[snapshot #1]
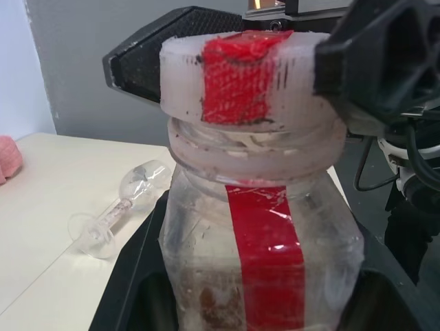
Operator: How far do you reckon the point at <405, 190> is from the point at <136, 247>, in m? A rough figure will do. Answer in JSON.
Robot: {"answer_m": 0.27}
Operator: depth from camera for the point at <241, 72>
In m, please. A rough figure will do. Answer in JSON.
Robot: {"answer_m": 0.06}
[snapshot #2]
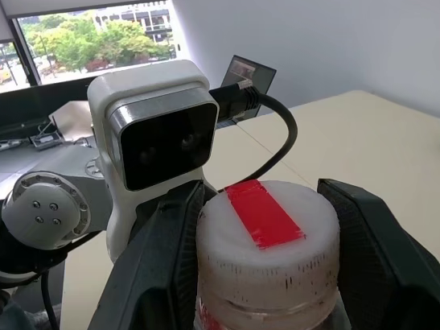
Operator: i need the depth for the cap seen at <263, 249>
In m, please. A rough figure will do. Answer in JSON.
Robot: {"answer_m": 0.07}
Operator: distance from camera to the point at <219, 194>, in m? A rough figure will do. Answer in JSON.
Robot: {"answer_m": 0.09}
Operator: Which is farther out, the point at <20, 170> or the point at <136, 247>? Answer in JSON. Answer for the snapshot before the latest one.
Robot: {"answer": "point at <20, 170>"}
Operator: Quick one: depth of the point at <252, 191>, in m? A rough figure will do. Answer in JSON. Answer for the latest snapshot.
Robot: {"answer_m": 0.09}
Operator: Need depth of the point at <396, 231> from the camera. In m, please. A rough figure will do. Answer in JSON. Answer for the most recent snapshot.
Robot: {"answer_m": 0.07}
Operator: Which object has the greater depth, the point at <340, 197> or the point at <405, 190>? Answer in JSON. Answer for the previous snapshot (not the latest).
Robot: {"answer": "point at <405, 190>"}
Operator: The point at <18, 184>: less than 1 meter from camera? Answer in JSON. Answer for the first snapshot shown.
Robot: {"answer": true}
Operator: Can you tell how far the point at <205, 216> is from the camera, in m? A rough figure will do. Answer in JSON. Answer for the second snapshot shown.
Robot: {"answer_m": 0.09}
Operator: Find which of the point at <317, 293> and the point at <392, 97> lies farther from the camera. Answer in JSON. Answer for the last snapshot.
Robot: {"answer": "point at <392, 97>"}
